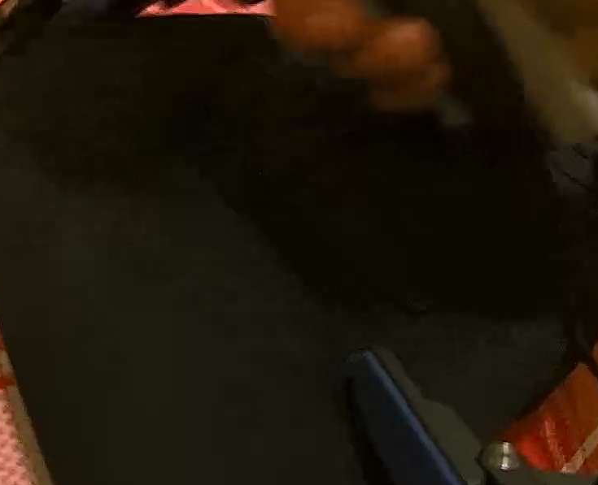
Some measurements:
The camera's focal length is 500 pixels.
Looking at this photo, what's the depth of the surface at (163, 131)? 15.8 centimeters
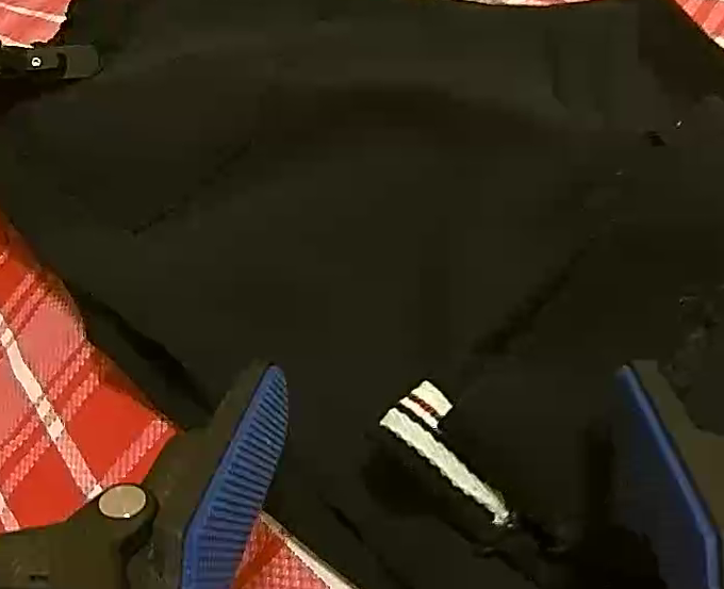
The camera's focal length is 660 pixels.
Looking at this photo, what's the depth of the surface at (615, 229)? 15.7 centimeters
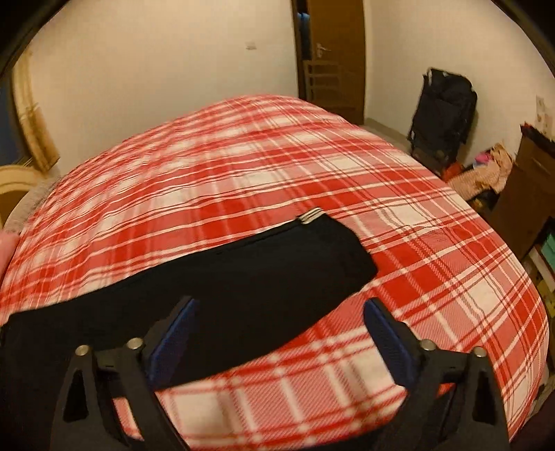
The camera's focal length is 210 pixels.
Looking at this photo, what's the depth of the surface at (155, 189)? 38.3 centimeters
